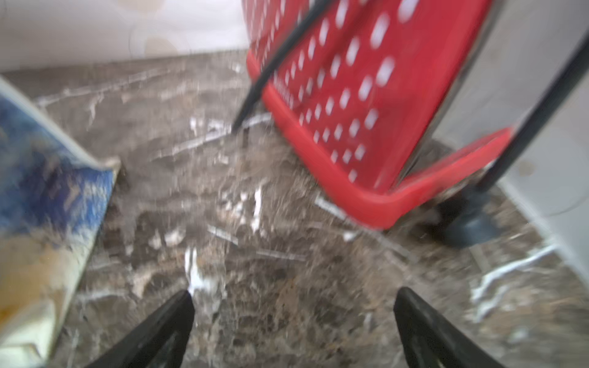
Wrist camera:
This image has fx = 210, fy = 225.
### what is distance of the spot at (93, 168) to the camera
Answer in m.
~0.184m

### Which object lies further away from the lens, the spot at (348, 285) or the spot at (213, 220)?
the spot at (213, 220)

### Now find how far the spot at (93, 168) is from the spot at (153, 286). Answer in m.
~0.118m

### Estimate how far the spot at (348, 285) lies from the spot at (213, 220) in the physical scene. Answer in m.
~0.120m

